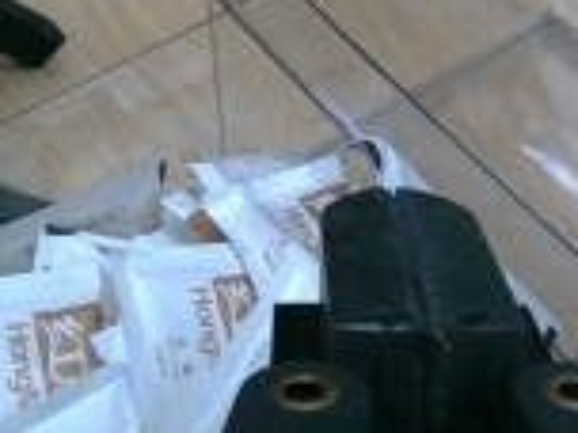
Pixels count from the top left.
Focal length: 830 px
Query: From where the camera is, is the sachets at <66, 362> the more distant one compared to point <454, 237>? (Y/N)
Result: Y
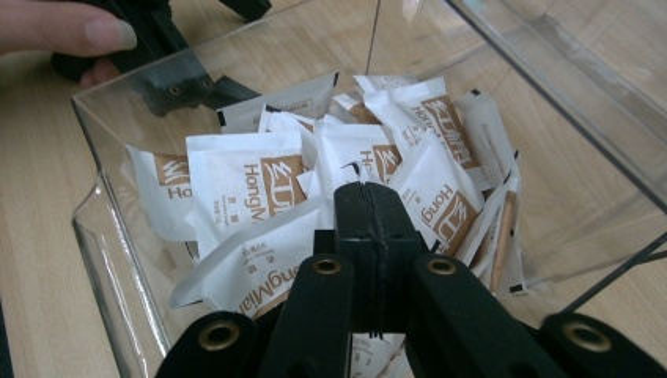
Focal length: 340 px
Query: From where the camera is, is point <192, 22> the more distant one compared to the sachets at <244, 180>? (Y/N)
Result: Y
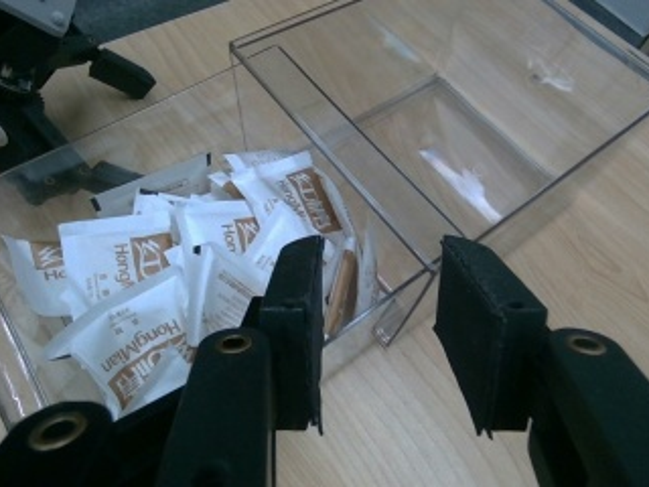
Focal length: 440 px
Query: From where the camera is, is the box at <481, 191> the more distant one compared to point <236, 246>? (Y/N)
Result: Y
